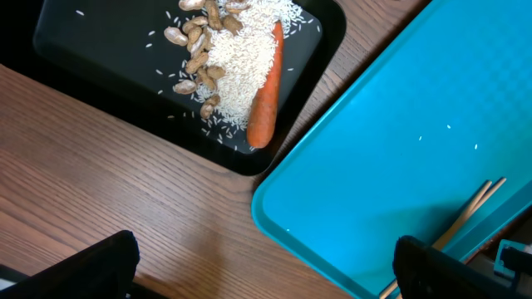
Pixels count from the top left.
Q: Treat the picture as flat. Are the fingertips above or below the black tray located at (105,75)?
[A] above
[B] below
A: B
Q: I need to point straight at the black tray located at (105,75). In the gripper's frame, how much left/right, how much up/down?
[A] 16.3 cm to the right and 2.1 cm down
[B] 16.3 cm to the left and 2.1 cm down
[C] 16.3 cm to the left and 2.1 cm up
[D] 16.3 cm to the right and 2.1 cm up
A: C
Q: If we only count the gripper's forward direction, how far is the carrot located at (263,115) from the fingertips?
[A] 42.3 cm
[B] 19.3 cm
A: B
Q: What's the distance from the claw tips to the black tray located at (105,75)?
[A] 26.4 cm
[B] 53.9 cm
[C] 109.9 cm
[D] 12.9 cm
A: A
